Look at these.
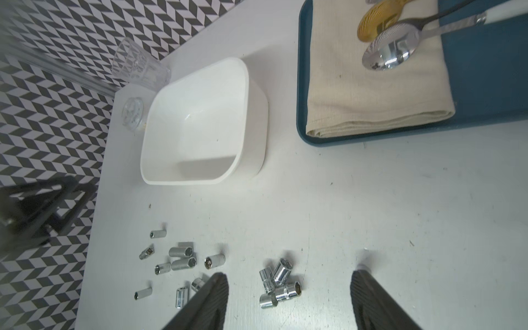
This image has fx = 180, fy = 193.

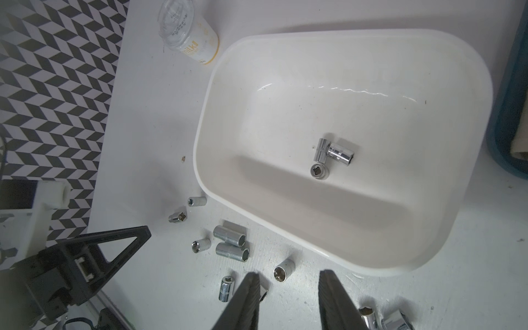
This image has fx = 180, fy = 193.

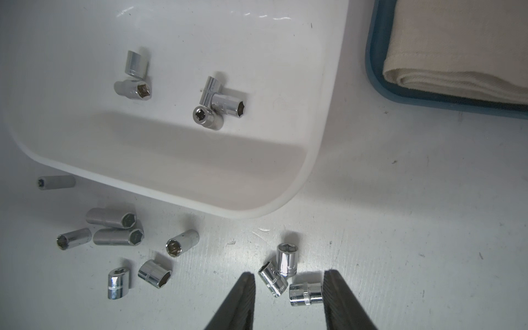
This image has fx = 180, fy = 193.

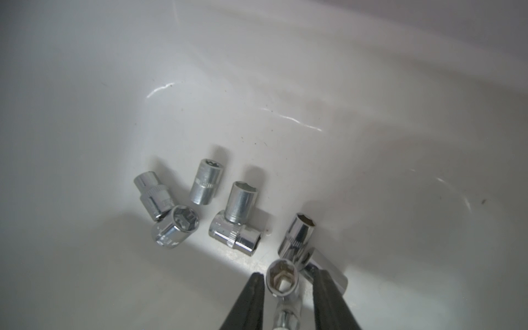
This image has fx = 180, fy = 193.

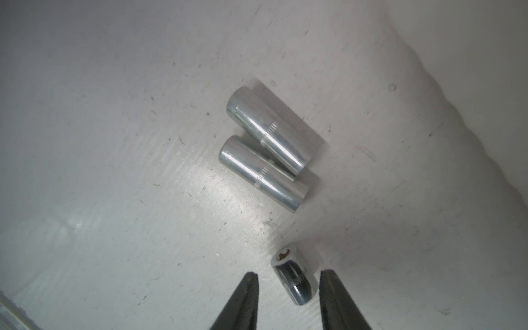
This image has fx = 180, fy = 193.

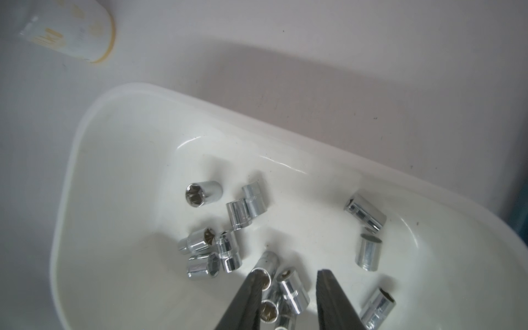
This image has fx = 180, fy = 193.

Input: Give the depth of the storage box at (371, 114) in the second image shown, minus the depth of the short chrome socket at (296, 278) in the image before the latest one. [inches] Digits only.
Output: 3.3
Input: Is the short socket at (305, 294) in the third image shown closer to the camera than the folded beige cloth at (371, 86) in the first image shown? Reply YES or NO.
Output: YES
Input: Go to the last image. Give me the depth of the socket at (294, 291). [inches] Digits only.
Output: 5.6
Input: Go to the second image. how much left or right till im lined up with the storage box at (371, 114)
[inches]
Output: 3.8 right
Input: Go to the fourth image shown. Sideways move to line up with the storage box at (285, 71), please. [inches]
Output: 0.1 right
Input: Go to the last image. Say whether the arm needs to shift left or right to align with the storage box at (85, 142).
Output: left
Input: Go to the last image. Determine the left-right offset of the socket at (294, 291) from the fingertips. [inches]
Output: 0.5 right
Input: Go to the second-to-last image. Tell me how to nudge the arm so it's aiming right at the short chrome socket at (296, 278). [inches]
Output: 0.3 right, then 0.4 down
